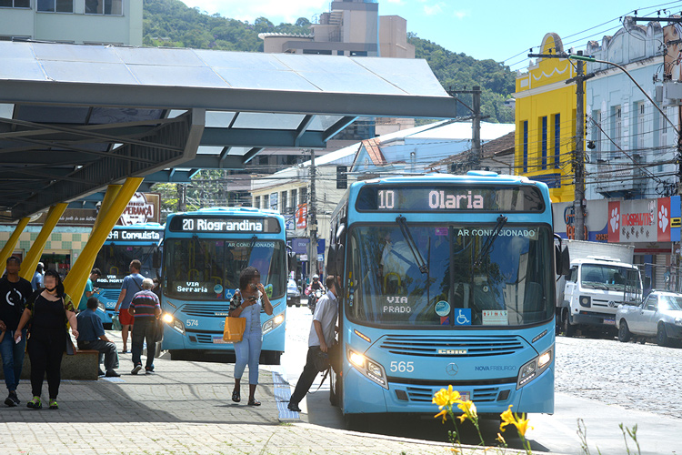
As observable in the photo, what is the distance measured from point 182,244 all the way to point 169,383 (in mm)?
4794

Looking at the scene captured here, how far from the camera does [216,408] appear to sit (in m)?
11.6

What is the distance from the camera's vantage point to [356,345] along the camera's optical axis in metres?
10.3

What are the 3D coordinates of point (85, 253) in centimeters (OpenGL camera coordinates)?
(-500, -51, -1867)

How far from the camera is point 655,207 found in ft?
114

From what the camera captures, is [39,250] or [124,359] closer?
[124,359]

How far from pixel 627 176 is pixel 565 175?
13.8ft

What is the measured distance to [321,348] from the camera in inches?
436

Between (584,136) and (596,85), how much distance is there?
2389 millimetres

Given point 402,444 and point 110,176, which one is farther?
point 110,176

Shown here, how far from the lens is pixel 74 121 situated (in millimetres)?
15023

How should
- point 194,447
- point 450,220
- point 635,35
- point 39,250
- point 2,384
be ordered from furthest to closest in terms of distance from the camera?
point 635,35 → point 39,250 → point 2,384 → point 450,220 → point 194,447

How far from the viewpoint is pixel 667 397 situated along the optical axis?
14.3 metres

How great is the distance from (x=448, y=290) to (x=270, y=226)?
8.55 meters

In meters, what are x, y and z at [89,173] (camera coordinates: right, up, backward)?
(-5.43, 1.17, -20.56)

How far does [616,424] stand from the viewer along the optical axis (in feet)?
37.9

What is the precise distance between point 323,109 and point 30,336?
176 inches

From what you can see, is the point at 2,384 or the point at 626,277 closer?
the point at 2,384

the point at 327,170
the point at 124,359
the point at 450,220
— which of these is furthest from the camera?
the point at 327,170

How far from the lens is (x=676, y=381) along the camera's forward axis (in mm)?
16375

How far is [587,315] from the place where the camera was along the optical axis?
2961 centimetres

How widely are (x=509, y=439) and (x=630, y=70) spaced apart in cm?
2938

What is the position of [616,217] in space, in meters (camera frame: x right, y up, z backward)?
(11.04, 0.42, -38.06)
